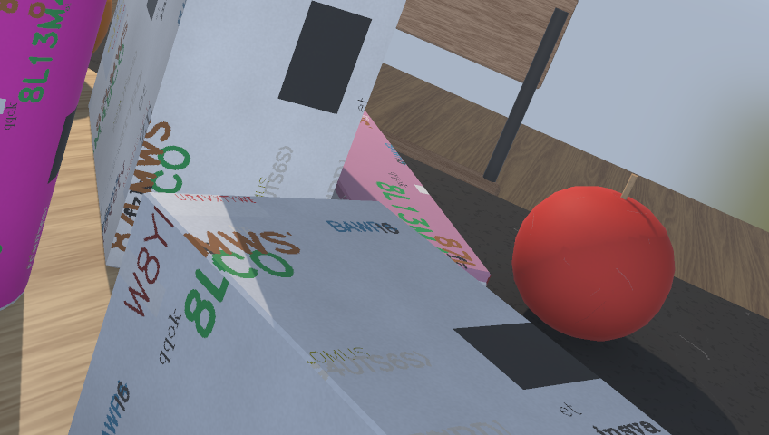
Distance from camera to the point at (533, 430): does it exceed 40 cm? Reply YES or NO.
NO.

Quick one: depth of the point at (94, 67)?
Roughly 52.2 cm.

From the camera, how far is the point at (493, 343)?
It's about 22.9 cm away.

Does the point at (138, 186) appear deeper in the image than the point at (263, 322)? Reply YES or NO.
YES.

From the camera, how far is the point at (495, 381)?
About 21.3 cm.

